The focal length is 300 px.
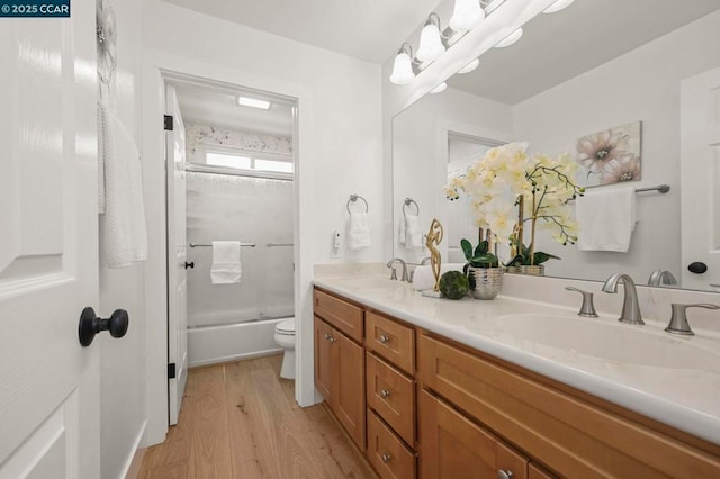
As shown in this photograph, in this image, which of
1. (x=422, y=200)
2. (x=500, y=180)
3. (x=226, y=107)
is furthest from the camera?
(x=226, y=107)

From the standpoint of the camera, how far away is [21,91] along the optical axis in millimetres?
360

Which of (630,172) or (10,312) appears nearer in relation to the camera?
(10,312)

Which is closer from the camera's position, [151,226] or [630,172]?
[630,172]

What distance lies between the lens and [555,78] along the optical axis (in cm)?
114

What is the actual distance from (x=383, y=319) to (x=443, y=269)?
485mm

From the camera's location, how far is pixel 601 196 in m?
1.02

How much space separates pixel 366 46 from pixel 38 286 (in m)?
2.17

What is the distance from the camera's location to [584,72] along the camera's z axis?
104 cm

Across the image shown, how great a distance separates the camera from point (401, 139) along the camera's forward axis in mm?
2049

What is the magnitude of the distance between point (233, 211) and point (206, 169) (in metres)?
0.48

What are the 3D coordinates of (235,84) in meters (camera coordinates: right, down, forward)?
(-0.73, -0.91, 1.75)

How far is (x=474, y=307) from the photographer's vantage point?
1.08 m

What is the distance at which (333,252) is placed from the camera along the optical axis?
2.02m

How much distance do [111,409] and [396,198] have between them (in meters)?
1.80

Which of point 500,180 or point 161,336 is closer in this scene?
point 500,180

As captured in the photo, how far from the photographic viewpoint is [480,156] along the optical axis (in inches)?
54.6

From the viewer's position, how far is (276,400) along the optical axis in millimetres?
1952

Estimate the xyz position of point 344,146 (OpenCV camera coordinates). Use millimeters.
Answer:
(-107, -653, 2082)

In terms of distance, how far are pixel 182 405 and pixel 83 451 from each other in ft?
5.57

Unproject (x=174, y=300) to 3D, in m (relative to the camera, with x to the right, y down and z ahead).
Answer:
(-1.06, 0.35, 1.70)

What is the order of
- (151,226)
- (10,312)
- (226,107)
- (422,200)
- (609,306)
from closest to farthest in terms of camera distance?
1. (10,312)
2. (609,306)
3. (151,226)
4. (422,200)
5. (226,107)

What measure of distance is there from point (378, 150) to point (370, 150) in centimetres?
7
